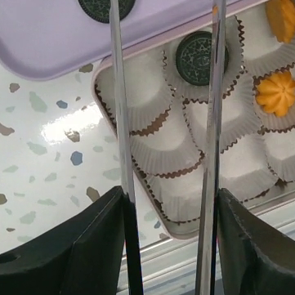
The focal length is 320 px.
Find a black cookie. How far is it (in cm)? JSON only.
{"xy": [199, 58], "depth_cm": 27.2}
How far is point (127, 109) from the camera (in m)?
0.287
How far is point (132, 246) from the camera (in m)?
0.135
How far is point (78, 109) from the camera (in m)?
0.298
